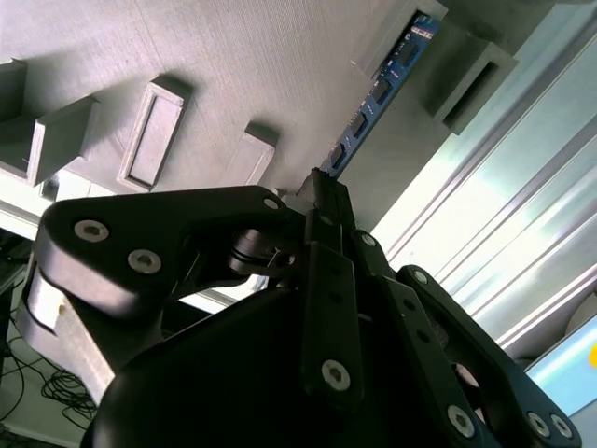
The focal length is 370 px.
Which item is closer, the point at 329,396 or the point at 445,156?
the point at 329,396

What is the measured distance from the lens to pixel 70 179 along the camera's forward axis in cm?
21.3

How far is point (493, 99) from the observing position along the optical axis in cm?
17.9

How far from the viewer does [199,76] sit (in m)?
0.172

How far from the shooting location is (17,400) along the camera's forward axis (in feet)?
5.410

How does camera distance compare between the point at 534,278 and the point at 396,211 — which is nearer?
the point at 396,211

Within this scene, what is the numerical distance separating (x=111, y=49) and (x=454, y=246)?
0.213 metres

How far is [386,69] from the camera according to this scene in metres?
0.147

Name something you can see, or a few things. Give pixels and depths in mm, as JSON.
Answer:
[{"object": "memory stick", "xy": [382, 89], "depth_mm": 145}, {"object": "grey tray", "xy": [234, 56], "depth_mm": 167}]

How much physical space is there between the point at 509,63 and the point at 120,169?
0.181 m

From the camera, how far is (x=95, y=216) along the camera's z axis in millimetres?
77

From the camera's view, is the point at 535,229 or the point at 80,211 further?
the point at 535,229

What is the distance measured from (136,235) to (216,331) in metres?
0.027

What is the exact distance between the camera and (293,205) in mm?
129

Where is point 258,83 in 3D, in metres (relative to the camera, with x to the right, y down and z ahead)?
(-0.018, -0.065, 0.173)

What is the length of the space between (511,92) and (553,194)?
67 mm

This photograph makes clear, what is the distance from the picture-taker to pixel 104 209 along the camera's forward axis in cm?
8.0

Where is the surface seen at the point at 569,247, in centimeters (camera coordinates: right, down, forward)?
(16.5, 1.6, 22.2)
